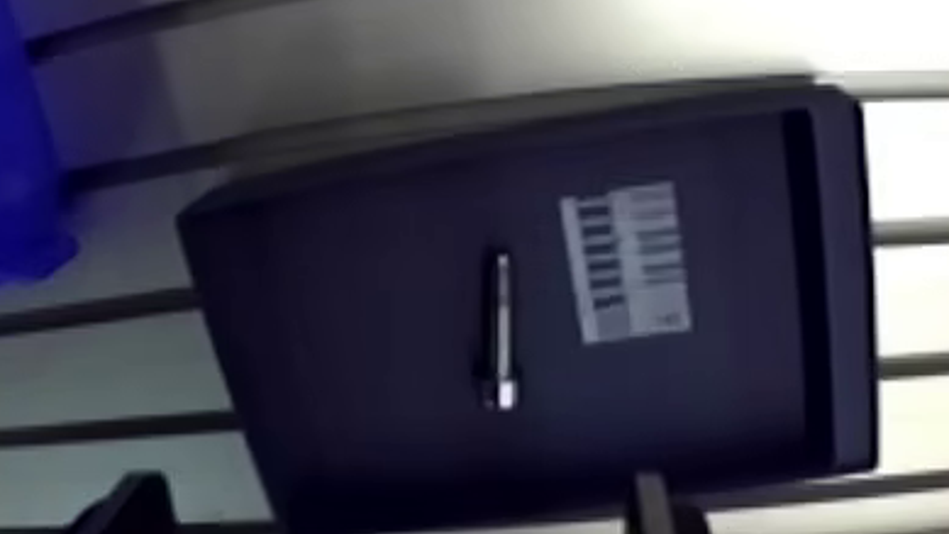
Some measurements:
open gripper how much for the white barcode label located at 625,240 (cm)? 3.5 centimeters
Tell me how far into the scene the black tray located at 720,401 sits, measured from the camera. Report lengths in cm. 31.8 centimeters
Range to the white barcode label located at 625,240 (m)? 0.294 meters
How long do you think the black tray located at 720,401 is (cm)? 20.7 centimeters
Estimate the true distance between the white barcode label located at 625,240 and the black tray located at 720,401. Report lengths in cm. 6.6 centimeters
